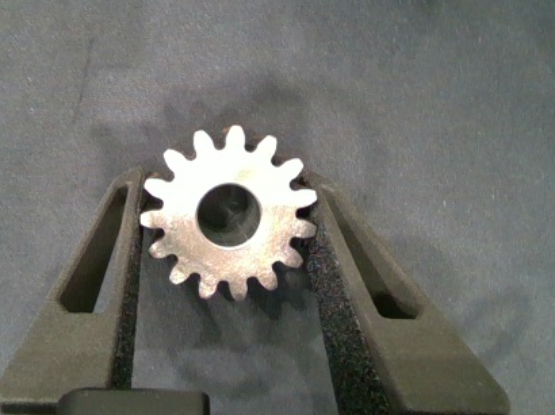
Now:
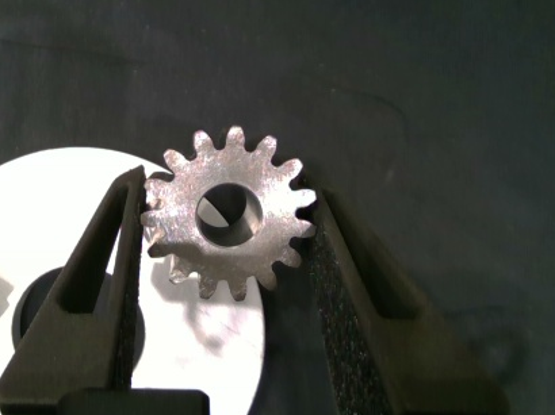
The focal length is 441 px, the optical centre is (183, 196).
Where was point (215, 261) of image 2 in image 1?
moved
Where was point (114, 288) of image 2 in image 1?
on the gripper
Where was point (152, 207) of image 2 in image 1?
moved
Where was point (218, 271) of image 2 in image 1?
moved
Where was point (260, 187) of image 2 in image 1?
moved
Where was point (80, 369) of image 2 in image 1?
on the gripper
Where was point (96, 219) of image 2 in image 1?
on the gripper
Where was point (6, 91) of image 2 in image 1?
out of view
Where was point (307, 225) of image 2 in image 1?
on the gripper
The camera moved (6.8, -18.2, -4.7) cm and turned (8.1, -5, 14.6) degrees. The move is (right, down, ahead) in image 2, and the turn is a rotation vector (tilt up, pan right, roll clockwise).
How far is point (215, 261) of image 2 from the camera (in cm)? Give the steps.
Same point in image 1: it moved, so can't triangulate
Estimated depth ≈ 10.5 cm
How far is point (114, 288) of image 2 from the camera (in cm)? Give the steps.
Same point in image 1: it moves with the camera, so can't triangulate
Estimated depth ≈ 8.1 cm
